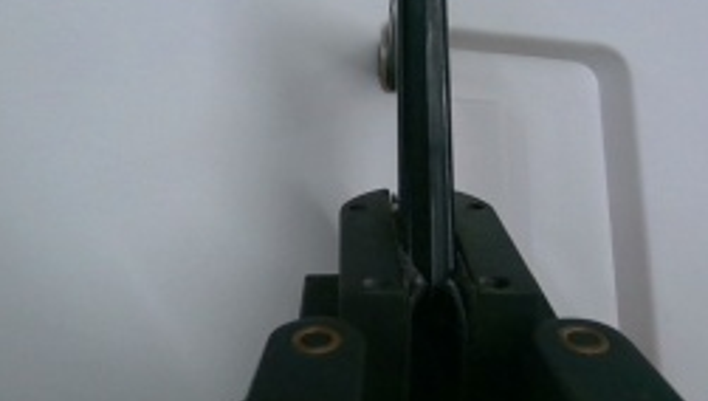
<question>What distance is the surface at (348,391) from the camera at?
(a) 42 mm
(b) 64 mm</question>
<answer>b</answer>
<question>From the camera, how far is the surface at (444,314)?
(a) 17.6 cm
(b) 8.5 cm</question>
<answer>b</answer>
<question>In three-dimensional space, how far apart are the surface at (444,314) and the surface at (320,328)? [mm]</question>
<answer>20 mm</answer>
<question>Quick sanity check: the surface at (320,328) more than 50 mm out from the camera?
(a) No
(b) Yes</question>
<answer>b</answer>
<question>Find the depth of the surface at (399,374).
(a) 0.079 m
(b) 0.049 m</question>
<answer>a</answer>
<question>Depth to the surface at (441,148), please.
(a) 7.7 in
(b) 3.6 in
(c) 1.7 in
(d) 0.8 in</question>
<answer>b</answer>
